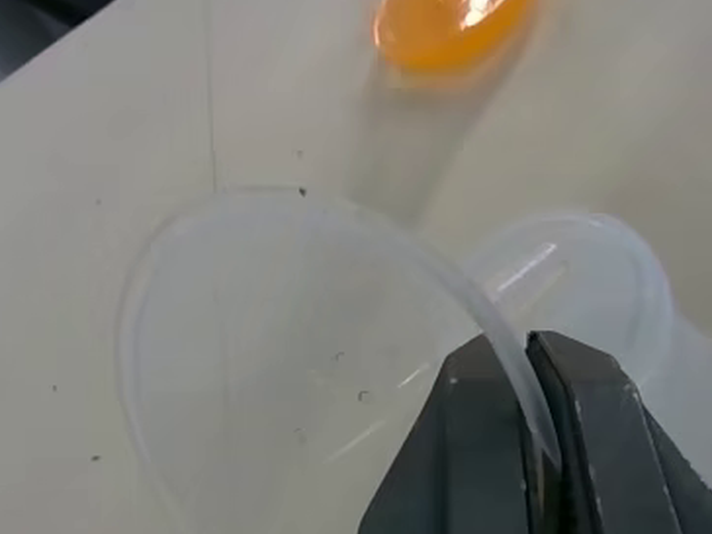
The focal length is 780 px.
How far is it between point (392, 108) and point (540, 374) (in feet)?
1.24

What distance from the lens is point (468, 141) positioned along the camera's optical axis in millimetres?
392

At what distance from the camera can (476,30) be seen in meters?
0.39

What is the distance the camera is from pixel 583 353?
7.9 centimetres

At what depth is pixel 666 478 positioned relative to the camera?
62 mm

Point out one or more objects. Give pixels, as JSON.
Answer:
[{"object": "funnel", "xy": [288, 366]}]

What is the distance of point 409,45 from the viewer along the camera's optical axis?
417mm

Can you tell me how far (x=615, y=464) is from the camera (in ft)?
0.20

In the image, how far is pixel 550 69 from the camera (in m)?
0.39

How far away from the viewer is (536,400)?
74mm

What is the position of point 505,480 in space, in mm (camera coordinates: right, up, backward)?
(12, -18, -62)

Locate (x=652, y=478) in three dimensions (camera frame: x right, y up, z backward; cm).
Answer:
(2.5, -1.8, -6.1)
